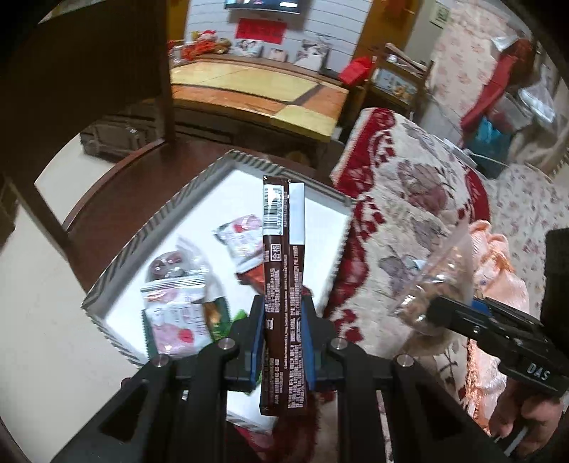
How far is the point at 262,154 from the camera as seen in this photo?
0.405 m

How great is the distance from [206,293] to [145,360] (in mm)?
99

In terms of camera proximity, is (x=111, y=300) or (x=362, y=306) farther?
(x=362, y=306)

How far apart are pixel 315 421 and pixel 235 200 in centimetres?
31.3

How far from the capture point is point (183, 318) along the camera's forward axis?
172 millimetres

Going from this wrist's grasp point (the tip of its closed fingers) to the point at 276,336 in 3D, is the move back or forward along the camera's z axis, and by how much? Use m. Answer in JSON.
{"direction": "back", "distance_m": 0.026}

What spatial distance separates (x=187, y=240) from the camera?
10.36 inches

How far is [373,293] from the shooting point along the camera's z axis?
0.934 ft

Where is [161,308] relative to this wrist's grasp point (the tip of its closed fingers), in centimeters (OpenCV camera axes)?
(-10.6, 2.2, 3.7)

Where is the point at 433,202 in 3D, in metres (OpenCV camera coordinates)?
(0.402, -0.112, 0.467)

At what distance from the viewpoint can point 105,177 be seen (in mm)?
298

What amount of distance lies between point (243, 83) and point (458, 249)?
0.901 meters

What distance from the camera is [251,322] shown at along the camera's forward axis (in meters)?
0.093

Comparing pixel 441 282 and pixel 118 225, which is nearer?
pixel 441 282

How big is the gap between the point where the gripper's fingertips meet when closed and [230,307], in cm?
11.5

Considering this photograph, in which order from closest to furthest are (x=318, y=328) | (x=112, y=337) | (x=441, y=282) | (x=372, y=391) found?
(x=372, y=391), (x=318, y=328), (x=441, y=282), (x=112, y=337)

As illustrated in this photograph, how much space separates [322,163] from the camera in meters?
0.608

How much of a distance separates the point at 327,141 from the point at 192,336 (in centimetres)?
53.3

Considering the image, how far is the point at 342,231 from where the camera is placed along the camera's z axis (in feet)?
1.057

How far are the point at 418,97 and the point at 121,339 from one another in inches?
67.21

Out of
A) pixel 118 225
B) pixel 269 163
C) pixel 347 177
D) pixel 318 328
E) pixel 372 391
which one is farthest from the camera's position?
pixel 347 177

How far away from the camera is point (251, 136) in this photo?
0.593m

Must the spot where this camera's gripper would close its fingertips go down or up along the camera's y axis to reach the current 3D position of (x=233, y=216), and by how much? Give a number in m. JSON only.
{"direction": "up", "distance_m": 0.076}

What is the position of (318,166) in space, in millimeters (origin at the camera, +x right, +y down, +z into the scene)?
(111, -233, 614)

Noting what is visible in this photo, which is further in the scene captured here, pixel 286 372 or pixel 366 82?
pixel 366 82

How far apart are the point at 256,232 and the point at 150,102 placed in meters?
0.747

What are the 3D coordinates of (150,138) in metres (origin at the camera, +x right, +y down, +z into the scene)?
(-0.538, -0.438, 0.701)
